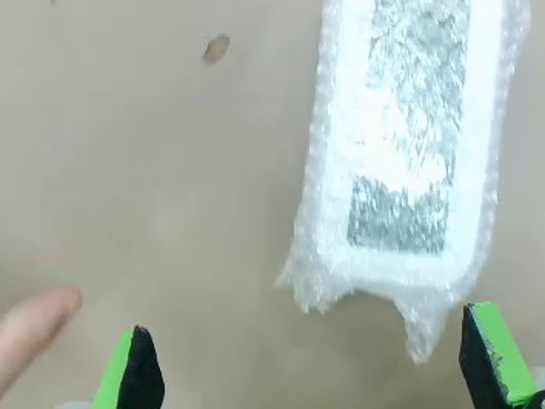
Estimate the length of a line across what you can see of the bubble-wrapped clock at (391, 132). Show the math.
Actual span ≈ 8.0 cm
Endpoints: (311, 118), (499, 151)
Span in pixels = √((499 − 311)² + (151 − 118)²) = 191 px
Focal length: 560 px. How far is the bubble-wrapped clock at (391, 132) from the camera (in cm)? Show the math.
Depth = focal length × actual span / span in pixels = 560 × 8.0 / 191 = 23.5 cm
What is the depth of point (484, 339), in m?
0.116
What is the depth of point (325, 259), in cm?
22.6
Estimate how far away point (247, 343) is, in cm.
28.5
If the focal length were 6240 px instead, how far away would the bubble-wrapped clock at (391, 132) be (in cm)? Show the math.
Depth = focal length × actual span / span in pixels = 6240 × 8.0 / 191 = 261.4 cm
